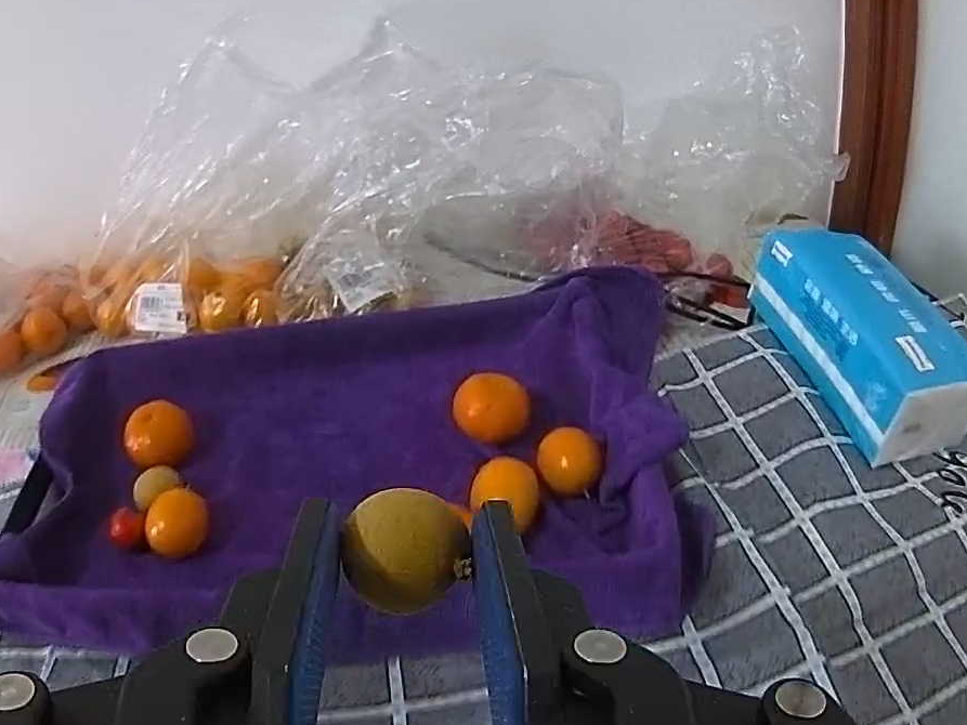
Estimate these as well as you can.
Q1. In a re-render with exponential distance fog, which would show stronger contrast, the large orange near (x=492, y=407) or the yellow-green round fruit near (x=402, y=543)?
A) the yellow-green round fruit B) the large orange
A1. A

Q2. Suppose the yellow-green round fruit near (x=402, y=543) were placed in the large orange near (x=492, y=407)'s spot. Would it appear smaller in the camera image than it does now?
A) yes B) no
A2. A

